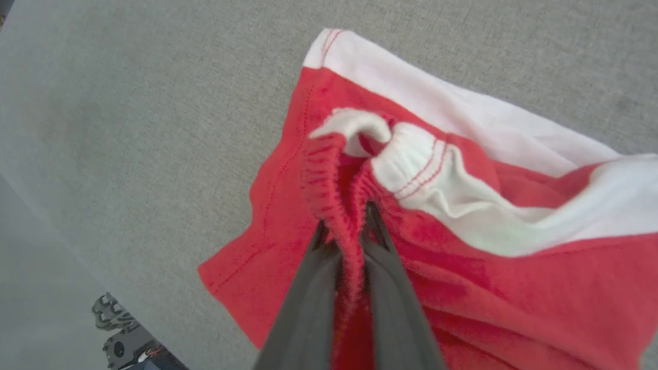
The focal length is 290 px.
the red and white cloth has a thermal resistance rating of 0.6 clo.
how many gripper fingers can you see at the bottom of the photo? there are two gripper fingers.
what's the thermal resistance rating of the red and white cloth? its thermal resistance rating is 0.6 clo.
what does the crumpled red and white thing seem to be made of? soft fabric
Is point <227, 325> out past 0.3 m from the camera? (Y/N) N.
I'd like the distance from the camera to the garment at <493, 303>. Approx. 0.113 m.
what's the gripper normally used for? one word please grasping
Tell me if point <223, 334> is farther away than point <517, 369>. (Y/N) Y.
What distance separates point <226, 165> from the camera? Approx. 0.186 m.
